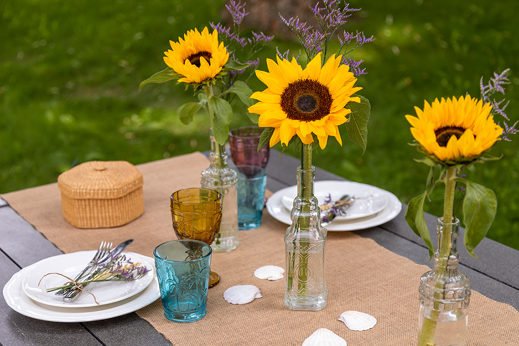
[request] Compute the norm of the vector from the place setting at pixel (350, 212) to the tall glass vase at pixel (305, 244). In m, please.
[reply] 0.36 m
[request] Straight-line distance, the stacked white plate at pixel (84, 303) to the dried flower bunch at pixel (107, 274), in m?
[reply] 0.07 m
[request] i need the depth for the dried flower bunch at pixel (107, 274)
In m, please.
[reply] 1.39 m
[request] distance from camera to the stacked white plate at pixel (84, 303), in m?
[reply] 1.33 m
